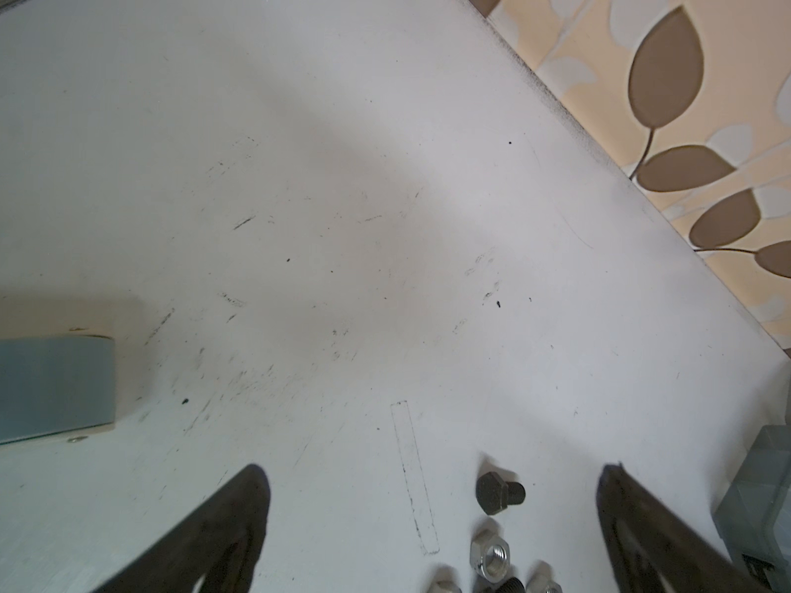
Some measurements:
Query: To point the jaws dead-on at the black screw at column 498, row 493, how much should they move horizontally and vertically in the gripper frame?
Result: Right 4.3 cm; down 12.1 cm
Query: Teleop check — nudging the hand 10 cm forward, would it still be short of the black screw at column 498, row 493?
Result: Nope
